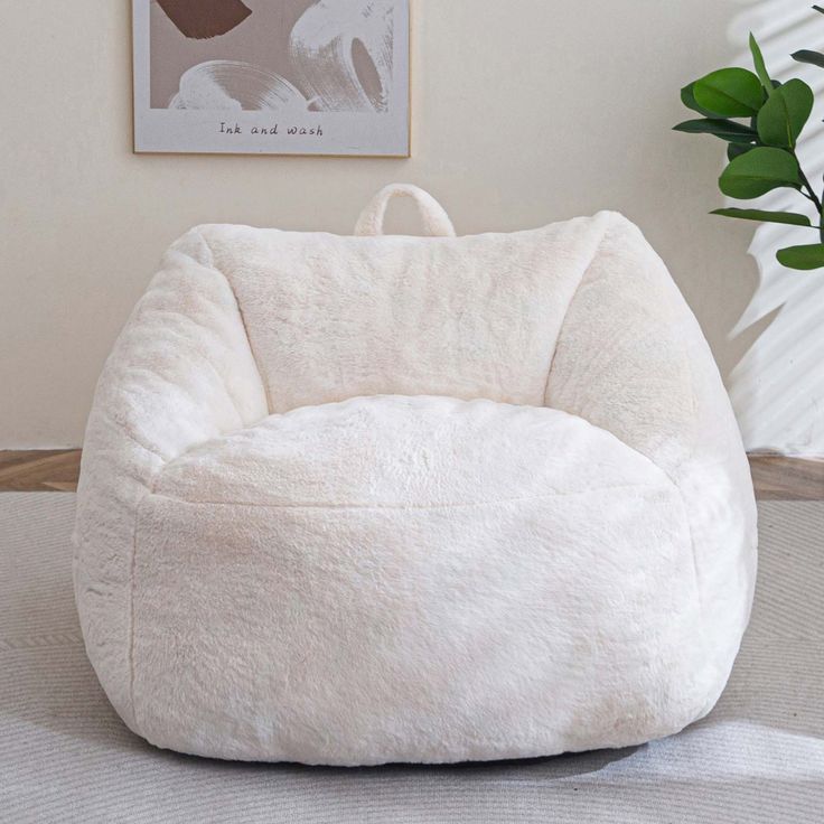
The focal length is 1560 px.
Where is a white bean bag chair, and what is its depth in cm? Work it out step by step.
Pixel: (411, 495)
Edges: (81, 506), (747, 489)
Span in the image = √((747 − 81)² + (506 − 489)²) = 666 px
Actual span ≈ 83.2 cm
Distance = focal length × actual span / span in the image = 1560 × 83.2 / 666 = 194.9 cm
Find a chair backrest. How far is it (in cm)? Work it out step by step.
Pixel: (404, 307)
Edges: (240, 307), (569, 303)
Span in the image = √((569 − 240)² + (307 − 303)²) = 329 px
Actual span ≈ 49.0 cm
Distance = focal length × actual span / span in the image = 1560 × 49.0 / 329 = 232.3 cm
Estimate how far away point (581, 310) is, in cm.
229.9
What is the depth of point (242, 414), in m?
2.22
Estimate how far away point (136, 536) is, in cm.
193.8
